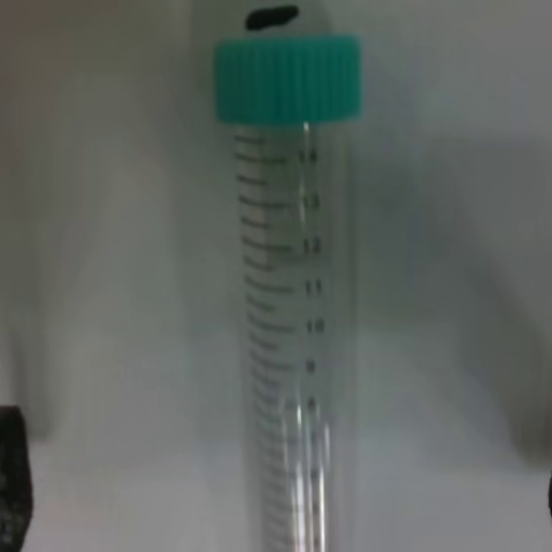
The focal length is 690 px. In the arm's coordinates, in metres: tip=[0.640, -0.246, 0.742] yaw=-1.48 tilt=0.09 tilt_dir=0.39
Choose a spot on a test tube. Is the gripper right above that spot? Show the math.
Test tube: pixel (290, 323)
Going straight down, the gripper lands at: (290, 415)
Gap right in the picture ≈ 0.000 m
Gap up in the picture ≈ 0.019 m
Picture right, in the arm's axes = (cos(yaw), sin(yaw)) = (cos(-1.48), sin(-1.48)) = (0.091, -0.996)
Picture up, in the arm's axes = (-sin(yaw), cos(yaw)) = (0.996, 0.091)
Move = gap right × picture right + gap up × picture up = 0.000 × (0.091, -0.996) + 0.019 × (0.996, 0.091) = (0.019, 0.002) m
New position = tip + move = (0.640, -0.246) + (0.019, 0.002) = (0.659, -0.244) m
Length of the move = √(0.019² + 0.002²) = 0.019 m
Lined up (within 0.02 m)? 0.019 < 0.02, so yes
